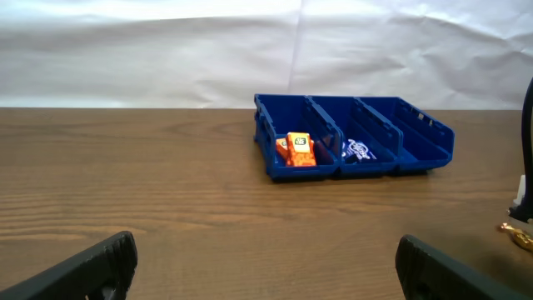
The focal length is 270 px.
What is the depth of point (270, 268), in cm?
28.1
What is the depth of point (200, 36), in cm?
52.9
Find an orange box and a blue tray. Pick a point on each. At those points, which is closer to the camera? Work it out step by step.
Orange box: at (301, 144), depth ~ 41.3 cm
Blue tray: at (422, 144), depth ~ 47.1 cm
Depths: 41.3 < 47.1
Answer: orange box
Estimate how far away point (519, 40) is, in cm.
66.6
